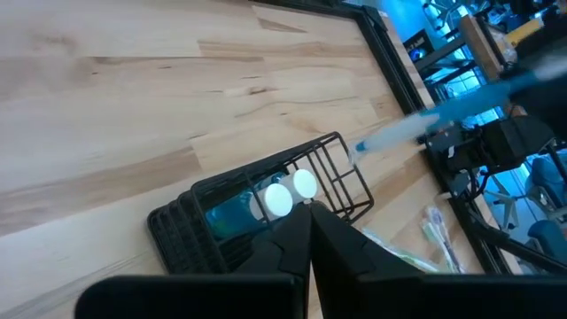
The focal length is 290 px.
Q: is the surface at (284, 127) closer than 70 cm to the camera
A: yes
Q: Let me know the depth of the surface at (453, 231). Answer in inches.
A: Looks like 21.4 in.
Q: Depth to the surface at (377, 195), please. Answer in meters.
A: 0.436 m from the camera.
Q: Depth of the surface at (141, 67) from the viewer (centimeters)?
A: Close to 27.7 cm.
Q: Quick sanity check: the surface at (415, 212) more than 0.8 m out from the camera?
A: no
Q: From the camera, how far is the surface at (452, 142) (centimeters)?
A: Estimated at 56.4 cm.
